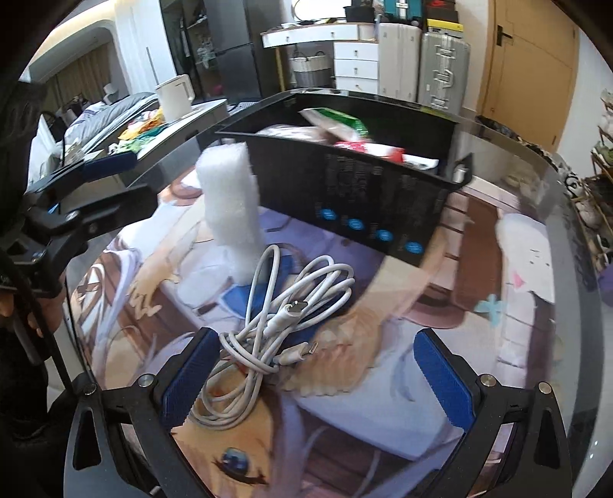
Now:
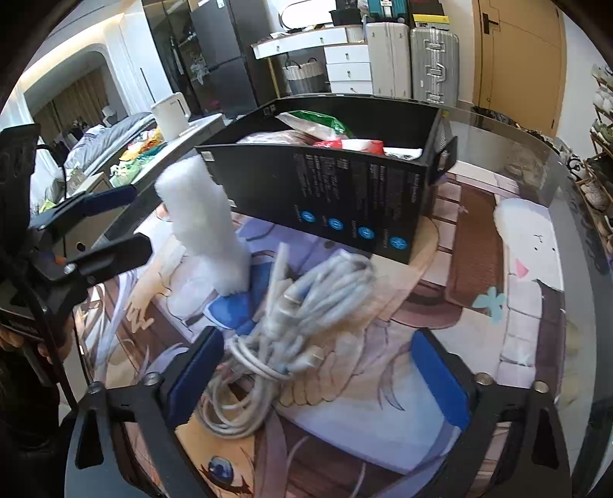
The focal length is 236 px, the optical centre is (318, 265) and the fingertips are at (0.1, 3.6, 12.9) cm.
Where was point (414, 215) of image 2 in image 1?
[432, 225]
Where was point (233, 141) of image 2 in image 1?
[254, 131]
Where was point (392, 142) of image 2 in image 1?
[411, 150]
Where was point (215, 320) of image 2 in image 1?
[230, 310]
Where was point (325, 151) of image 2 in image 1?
[349, 153]
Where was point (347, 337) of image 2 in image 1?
[361, 332]
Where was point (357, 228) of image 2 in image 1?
[376, 230]
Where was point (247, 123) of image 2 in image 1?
[266, 114]
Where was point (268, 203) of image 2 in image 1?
[287, 196]
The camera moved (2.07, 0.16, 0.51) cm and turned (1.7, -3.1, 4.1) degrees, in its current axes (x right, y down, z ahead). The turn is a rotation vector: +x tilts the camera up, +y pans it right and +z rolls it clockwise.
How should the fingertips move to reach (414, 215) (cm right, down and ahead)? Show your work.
In image 1: (432, 225)
Lens distortion: too large to triangulate
Depth by eye ≈ 11.4 cm
Right of the camera ≈ 5.0 cm
Down from the camera ≈ -2.6 cm
From the fingertips = (right, down, depth) − fingertips = (5.0, -2.6, 11.4) − (0.1, 3.6, 12.9) = (4.9, -6.2, -1.5) cm
Between the fingers? no
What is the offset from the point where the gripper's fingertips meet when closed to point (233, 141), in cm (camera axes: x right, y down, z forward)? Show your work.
In image 1: (254, 131)
Lens distortion: noticeable, but triangulation still works here
Without the rotation = (254, 131) rotated by (-1.7, 3.1, -4.1) degrees = (260, 146)
Parallax in x = 260 − 233 = 27 px
Pixels from centre = 260 − 318 = -58 px
Depth = (focal length × move right − pixels from centre × move ahead) ÷ parallax = (236 × 2.07 − (-58) × 0.51) ÷ 27 = (488.52 − (-29.58)) ÷ 27 = 518.1 ÷ 27 = 19.2 cm
Right of the camera ≈ -8.0 cm
Down from the camera ≈ -11.9 cm
From the fingertips = (right, down, depth) − fingertips = (-8.0, -11.9, 19.2) − (0.1, 3.6, 12.9) = (-8.1, -15.5, 6.3) cm
Between the fingers? no
